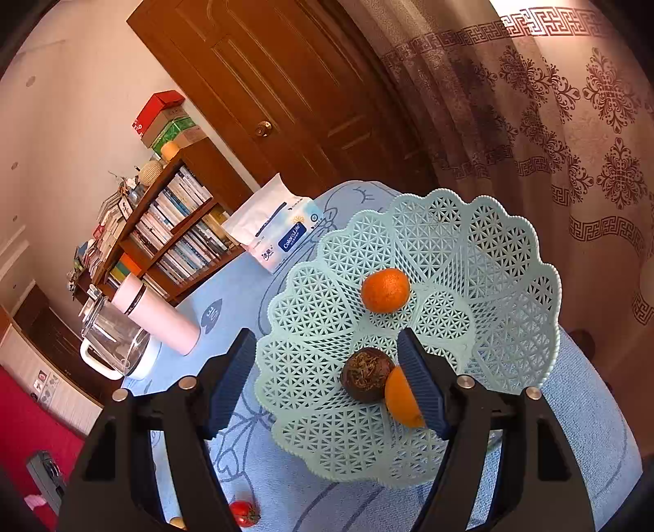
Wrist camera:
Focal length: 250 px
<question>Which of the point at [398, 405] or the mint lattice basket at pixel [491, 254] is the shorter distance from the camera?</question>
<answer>the point at [398, 405]</answer>
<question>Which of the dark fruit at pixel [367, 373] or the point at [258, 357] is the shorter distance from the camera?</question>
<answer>the dark fruit at pixel [367, 373]</answer>
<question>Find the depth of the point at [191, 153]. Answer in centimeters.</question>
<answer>approx. 87.4 centimeters</answer>
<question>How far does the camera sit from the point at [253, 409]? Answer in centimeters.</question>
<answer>approx. 21.5 centimeters</answer>
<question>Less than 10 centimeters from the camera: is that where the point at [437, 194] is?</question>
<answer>no</answer>
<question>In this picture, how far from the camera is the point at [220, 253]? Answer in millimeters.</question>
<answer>approx. 1258 millimeters</answer>
